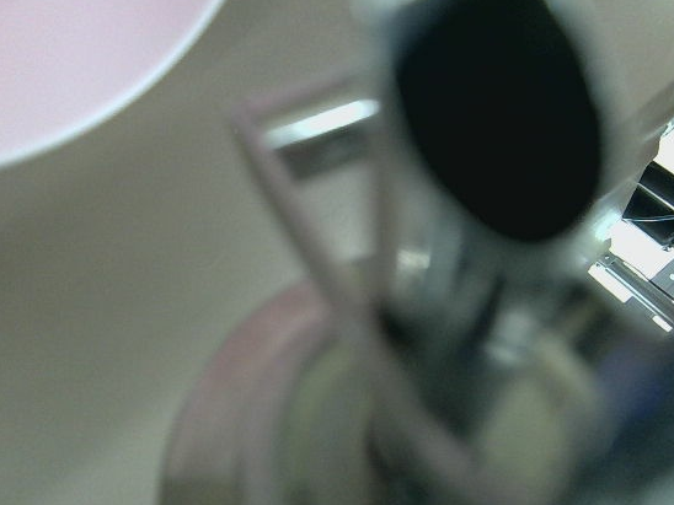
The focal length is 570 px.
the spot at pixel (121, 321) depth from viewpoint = 30.8 cm
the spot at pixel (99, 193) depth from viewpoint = 23.8 cm
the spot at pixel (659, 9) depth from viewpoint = 48.1 cm
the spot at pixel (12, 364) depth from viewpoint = 27.6 cm
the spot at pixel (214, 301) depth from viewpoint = 35.4 cm
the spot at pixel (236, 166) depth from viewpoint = 28.2 cm
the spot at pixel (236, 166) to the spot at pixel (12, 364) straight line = 14.7 cm
